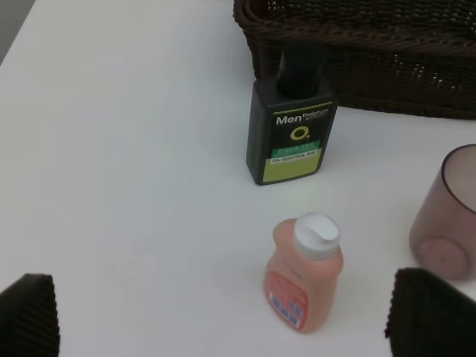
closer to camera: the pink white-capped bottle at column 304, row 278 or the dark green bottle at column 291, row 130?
The pink white-capped bottle.

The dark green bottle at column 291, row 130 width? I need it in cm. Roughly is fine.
8 centimeters.

